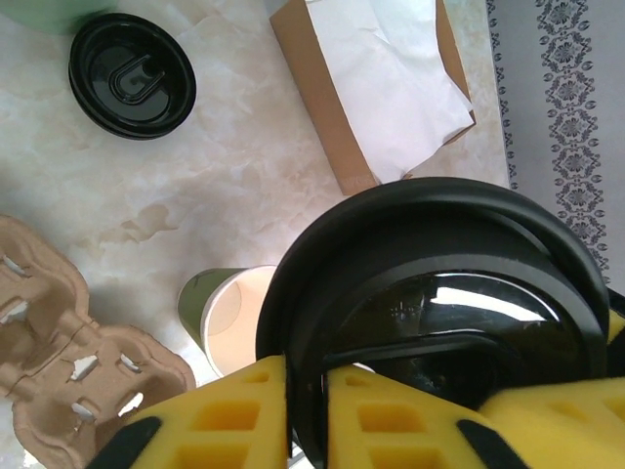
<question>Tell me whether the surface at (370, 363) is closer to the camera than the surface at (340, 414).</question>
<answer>no</answer>
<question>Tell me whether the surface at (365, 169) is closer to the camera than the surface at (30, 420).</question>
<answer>no</answer>
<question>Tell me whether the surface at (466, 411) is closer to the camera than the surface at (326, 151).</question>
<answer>yes</answer>
